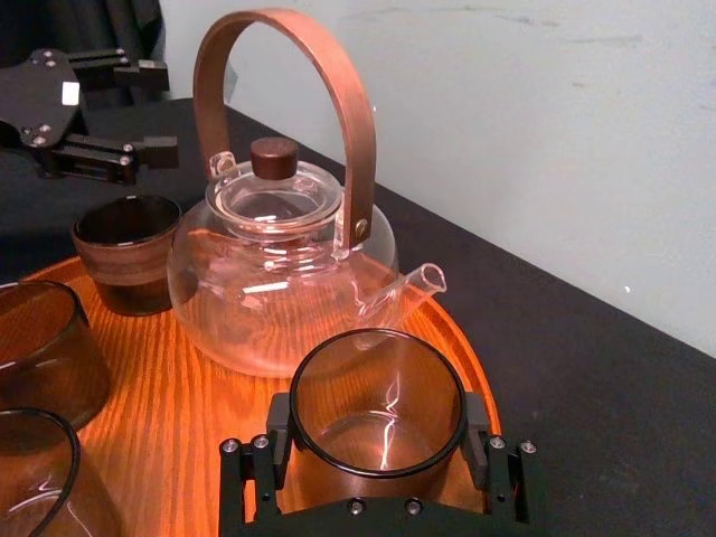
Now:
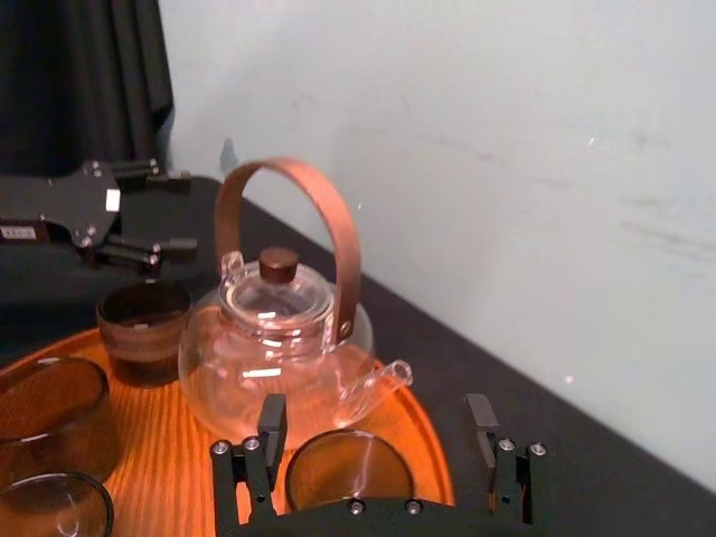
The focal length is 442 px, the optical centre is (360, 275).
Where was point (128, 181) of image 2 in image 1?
[89, 73]
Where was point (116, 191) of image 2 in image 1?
[75, 84]
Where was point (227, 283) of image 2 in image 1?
[218, 187]
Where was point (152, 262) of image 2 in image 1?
[123, 163]
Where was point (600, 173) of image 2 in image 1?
[684, 16]
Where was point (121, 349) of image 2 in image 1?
[103, 273]
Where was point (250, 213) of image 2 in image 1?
[252, 131]
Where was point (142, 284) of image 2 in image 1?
[122, 200]
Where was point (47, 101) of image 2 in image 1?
[20, 21]
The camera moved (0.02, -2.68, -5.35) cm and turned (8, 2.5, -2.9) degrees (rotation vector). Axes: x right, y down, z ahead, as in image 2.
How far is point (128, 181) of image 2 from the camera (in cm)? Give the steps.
Match in image 1: (89, 73)
Lens distortion: small
With the camera's turn undone = (89, 73) rotated by (-8, -2.5, 2.9) degrees = (86, 126)
Parallax in y = 126 - 181 = -55 px
Pixels from centre = 126 - 275 = -149 px
Depth = (focal length × move down - pixels from centre × move ahead) / parallax = (442 × (-2.68) - (-149) × (-5.35)) / (-55) = (-1184.56 - 797.15) / (-55) = -1981.71 / (-55) = 36.0 cm
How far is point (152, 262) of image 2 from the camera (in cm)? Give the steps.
Match in image 1: (123, 163)
Lens distortion: small
With the camera's turn undone = (123, 163) rotated by (-8, -2.5, 2.9) degrees = (109, 213)
Parallax in y = 213 - 262 = -49 px
Pixels from centre = 213 - 275 = -62 px
Depth = (focal length × move down - pixels from centre × move ahead) / parallax = (442 × (-2.68) - (-62) × (-5.35)) / (-49) = (-1184.56 - 331.7) / (-49) = -1516.26 / (-49) = 30.9 cm
